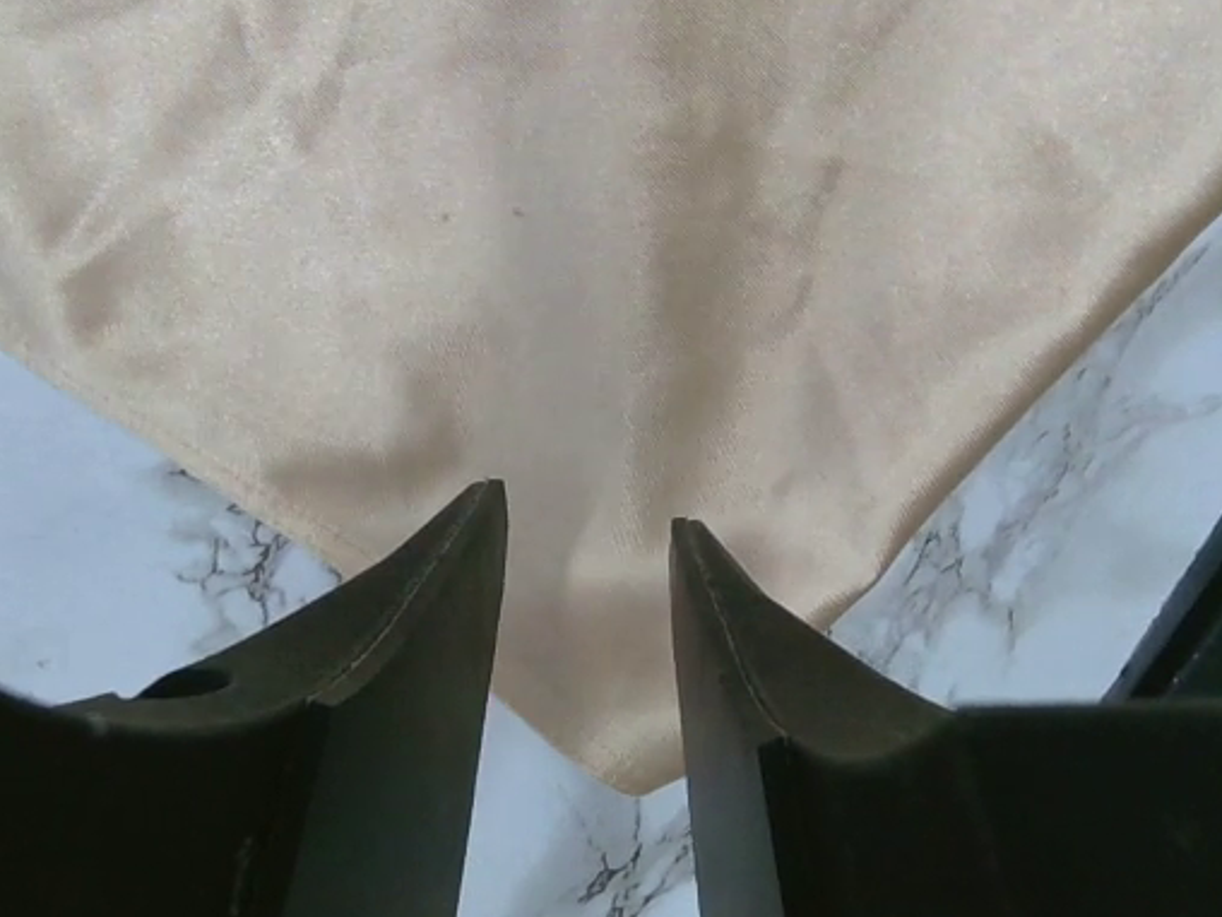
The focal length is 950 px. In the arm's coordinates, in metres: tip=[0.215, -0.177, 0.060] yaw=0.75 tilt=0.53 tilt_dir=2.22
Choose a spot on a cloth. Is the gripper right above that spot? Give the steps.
Cloth: at (650, 179)
Where the gripper would land: (573, 434)
Gap right in the picture ≈ 0.015 m
Gap up in the picture ≈ 0.050 m
Picture right, in the arm's axes = (cos(yaw), sin(yaw)) = (cos(0.75), sin(0.75)) = (0.732, 0.682)
Picture up, in the arm's axes = (-sin(yaw), cos(yaw)) = (-0.682, 0.732)
Move = gap right · picture right + gap up · picture up = 0.015 · (0.732, 0.682) + 0.050 · (-0.682, 0.732) = (-0.023, 0.047) m
Goal = tip + move = (0.215, -0.177) + (-0.023, 0.047) = (0.192, -0.130) m
Distance to move = √((-0.023)² + 0.047²) = 0.052 m
Lined up (within 0.02 m)? 0.052 ≥ 0.02, so no
